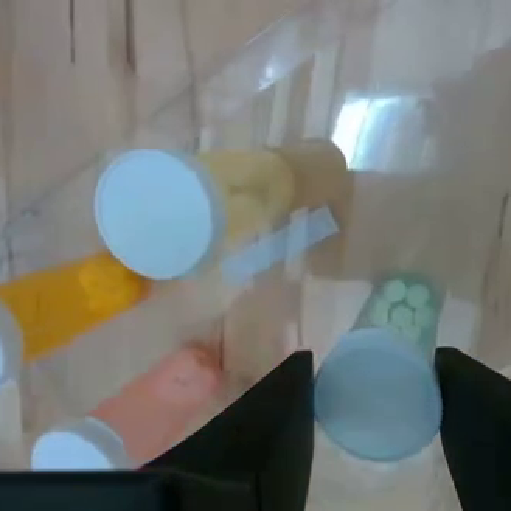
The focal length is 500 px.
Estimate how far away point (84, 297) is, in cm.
15.5
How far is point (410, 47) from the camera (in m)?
0.138
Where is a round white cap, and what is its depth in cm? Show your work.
Pixel: (78, 448)
Edge pixels: (34, 444), (121, 444)
Size in pixels = 121 - 34 = 87 px
Actual size ~ 2.2 cm
Depth = focal length * actual size / size in pixels = 500 * 2.2 / 87 = 12.6 cm
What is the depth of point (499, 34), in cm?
13.2
